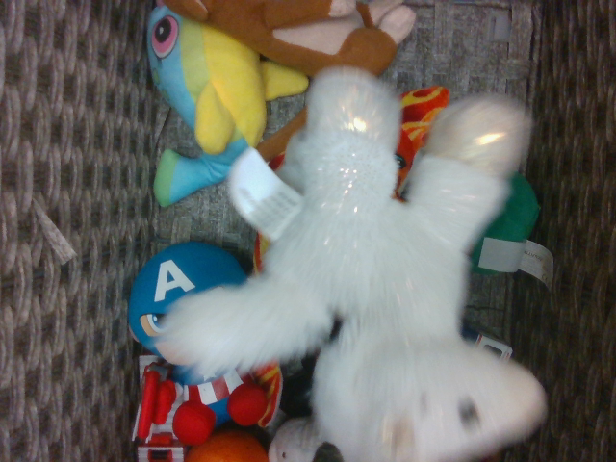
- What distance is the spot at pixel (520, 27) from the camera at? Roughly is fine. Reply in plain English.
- Maybe 28 cm.
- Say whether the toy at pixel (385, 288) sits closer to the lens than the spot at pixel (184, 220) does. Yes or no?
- Yes
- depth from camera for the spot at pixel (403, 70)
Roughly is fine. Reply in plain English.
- The spot at pixel (403, 70) sits about 28 cm away.
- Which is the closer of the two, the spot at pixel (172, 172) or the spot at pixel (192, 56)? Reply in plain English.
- The spot at pixel (192, 56) is closest.
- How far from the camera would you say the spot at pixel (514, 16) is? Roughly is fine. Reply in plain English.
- 28 cm from the camera.
